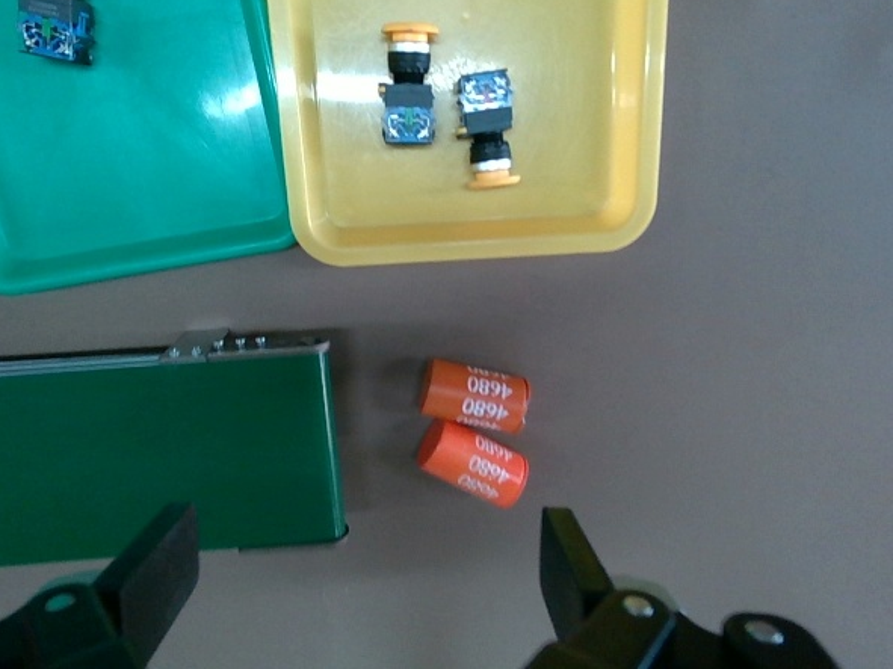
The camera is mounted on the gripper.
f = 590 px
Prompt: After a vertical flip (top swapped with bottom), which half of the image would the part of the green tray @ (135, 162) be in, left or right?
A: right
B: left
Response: B

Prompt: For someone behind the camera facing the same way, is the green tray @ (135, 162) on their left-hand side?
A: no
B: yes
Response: B

